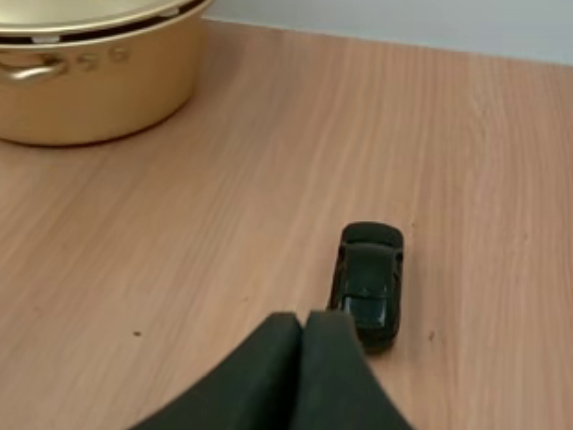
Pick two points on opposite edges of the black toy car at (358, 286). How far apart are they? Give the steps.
Actual size ≈ 2.7 cm
Endpoints: (331, 285), (399, 289)
Size in pixels = √((399 - 331)² + (289 - 285)²) = 68 px
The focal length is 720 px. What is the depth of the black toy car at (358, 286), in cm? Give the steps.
Depth = focal length · actual size / size in pixels = 720 · 2.7 / 68 = 28.6 cm
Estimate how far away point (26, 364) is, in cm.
25.4
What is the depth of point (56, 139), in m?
0.353
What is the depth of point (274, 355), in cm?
9.5
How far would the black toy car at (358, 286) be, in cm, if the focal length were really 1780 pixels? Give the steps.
Depth = focal length · actual size / size in pixels = 1780 · 2.7 / 68 = 70.7 cm
